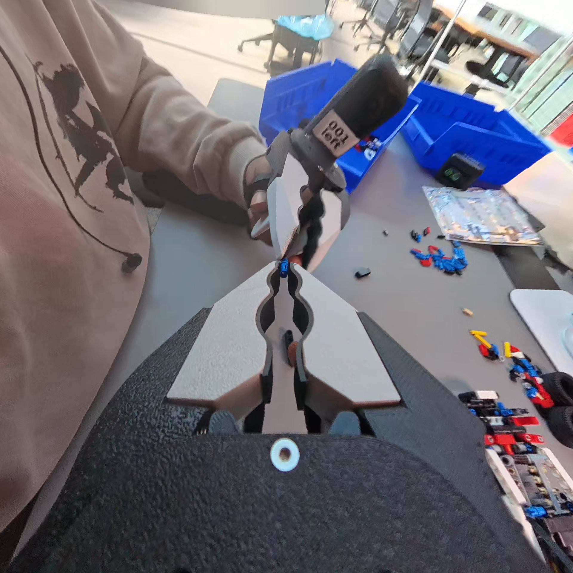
1. I'm trying to tell which is farther from the camera, pixel (30, 348) or pixel (208, 249).
pixel (208, 249)
2. Report the depth value at pixel (352, 80).
approximately 196 mm
3. Please estimate how far pixel (49, 450) lies from pixel (253, 343).
approximately 197 mm
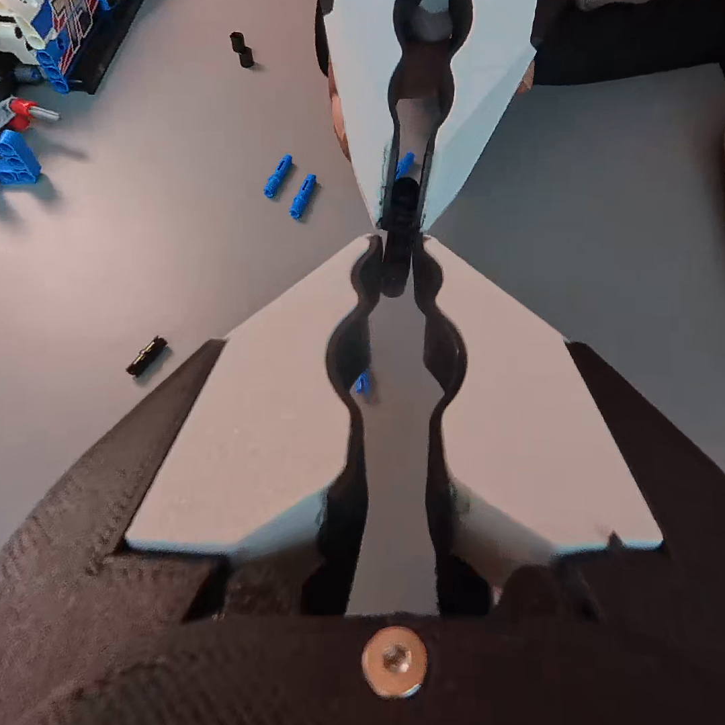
4. I'm trying to tell which is farther from the camera, pixel (181, 394) or pixel (119, 150).
pixel (119, 150)
5. Report the depth value at pixel (384, 557).
approximately 172 mm
6. Please estimate how far pixel (662, 152) lies from pixel (119, 150).
approximately 262 mm
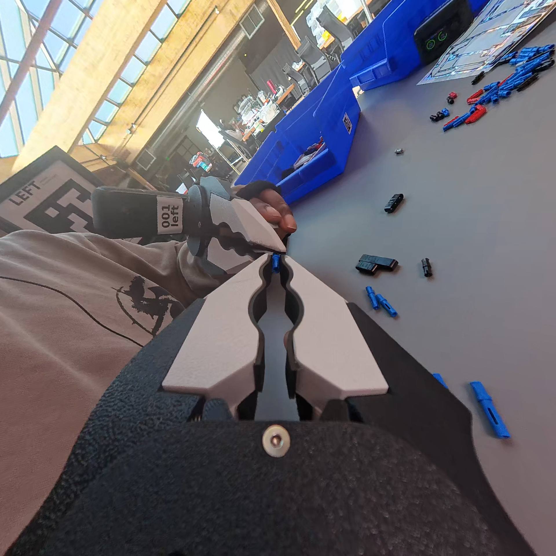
7. I'm trying to tell which is farther from the camera, pixel (299, 8) or pixel (49, 334).
pixel (299, 8)
8. Report the depth value at pixel (107, 320).
approximately 269 mm
9. Please estimate how far pixel (299, 8) lies from pixel (19, 428).
approximately 7078 mm
